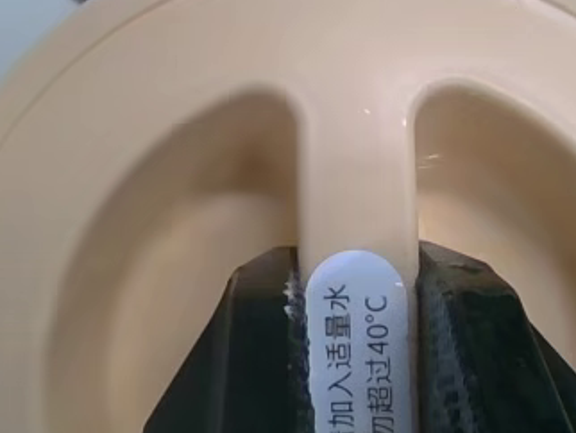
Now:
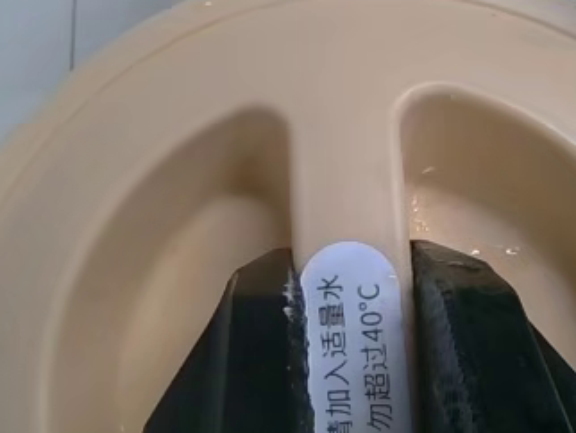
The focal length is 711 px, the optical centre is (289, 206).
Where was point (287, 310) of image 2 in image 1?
on the gripper
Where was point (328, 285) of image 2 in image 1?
moved
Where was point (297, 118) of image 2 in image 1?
moved
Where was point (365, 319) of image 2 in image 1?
moved
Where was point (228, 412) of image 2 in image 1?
on the gripper
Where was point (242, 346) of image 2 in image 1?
on the gripper
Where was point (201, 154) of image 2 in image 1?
moved
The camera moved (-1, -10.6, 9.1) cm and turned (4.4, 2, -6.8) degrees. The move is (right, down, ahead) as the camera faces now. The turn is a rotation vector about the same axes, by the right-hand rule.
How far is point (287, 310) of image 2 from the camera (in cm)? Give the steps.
In image 1: it moves with the camera, so can't triangulate
Depth by eye ≈ 7.8 cm
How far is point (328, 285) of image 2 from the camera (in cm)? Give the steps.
In image 1: it moved, so can't triangulate
Depth by eye ≈ 9.0 cm
